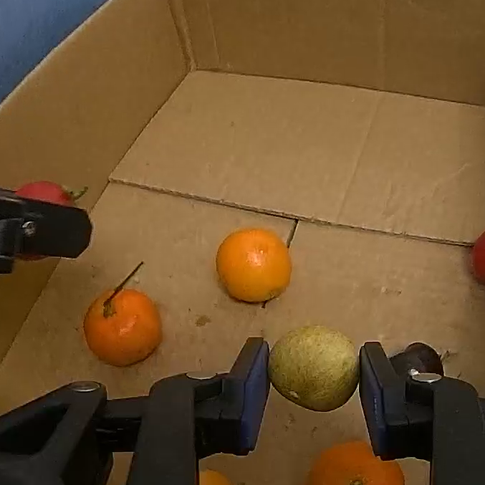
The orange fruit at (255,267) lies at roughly 26.8 cm from the camera.
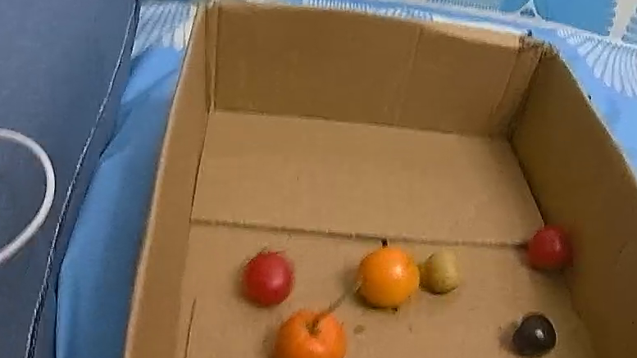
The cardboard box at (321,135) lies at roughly 49.5 cm from the camera.
